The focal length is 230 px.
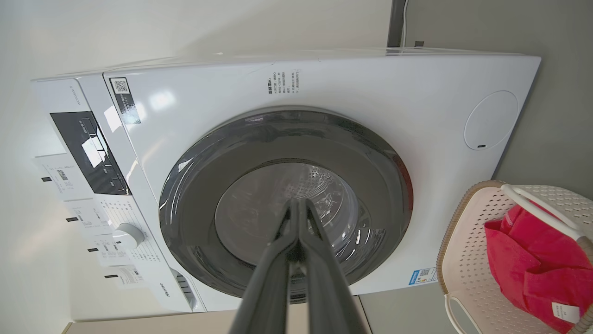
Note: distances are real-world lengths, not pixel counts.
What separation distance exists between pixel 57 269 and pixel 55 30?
0.883m

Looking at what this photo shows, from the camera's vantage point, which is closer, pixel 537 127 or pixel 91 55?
pixel 537 127

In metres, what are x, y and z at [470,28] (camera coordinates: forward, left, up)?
(0.435, -0.348, 0.278)

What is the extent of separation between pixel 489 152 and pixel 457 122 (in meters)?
0.099

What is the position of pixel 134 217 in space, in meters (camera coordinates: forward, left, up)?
(0.393, 0.284, -0.088)

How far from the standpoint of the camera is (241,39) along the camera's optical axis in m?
0.603

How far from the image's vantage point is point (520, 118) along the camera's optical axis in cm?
36.8

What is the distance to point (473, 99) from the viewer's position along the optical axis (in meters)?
0.340

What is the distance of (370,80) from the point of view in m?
0.315

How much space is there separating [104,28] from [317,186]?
0.685 meters

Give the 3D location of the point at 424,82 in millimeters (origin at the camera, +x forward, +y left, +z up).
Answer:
(321, -183, 122)

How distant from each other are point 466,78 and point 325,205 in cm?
31.5

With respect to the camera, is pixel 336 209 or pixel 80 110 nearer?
pixel 80 110

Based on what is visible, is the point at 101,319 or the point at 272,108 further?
the point at 101,319

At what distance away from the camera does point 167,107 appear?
0.319m

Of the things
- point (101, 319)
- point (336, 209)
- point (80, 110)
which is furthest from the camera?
point (101, 319)

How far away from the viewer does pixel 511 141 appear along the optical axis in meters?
0.387

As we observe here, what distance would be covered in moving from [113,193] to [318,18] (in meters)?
0.611

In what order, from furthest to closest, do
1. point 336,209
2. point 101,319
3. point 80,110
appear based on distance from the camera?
point 101,319, point 336,209, point 80,110

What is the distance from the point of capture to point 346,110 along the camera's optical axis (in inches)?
12.98

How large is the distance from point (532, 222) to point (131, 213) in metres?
0.637

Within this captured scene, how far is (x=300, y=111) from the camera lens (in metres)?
0.301

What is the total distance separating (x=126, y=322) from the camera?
0.989 meters
